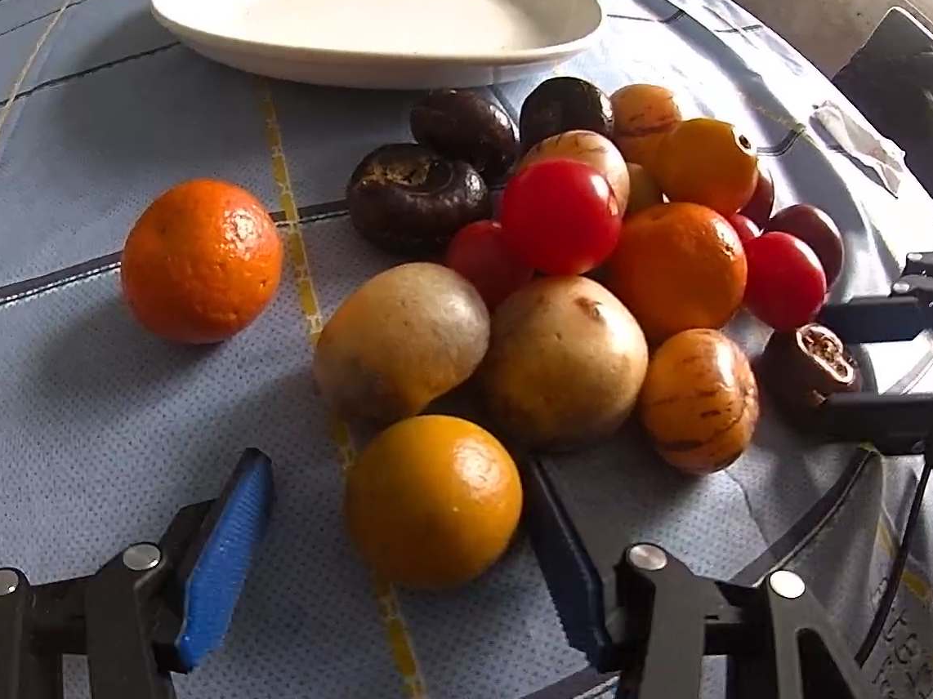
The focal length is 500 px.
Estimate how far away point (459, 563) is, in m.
0.089
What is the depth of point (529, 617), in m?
0.098
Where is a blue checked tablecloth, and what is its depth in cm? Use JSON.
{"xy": [36, 370], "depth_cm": 13.2}
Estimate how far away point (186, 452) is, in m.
0.124
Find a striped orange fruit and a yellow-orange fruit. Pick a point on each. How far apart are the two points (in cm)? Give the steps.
Striped orange fruit: pixel (699, 401), depth ~ 10.2 cm
Yellow-orange fruit: pixel (434, 500), depth ~ 8.8 cm
Offset across the image ~ 6.6 cm
Depth offset = 10.2 - 8.8 = 1.4 cm
Straight-line distance = sqrt(offset across the image**2 + depth offset**2) = sqrt(6.6**2 + 1.4**2) = 6.7 cm
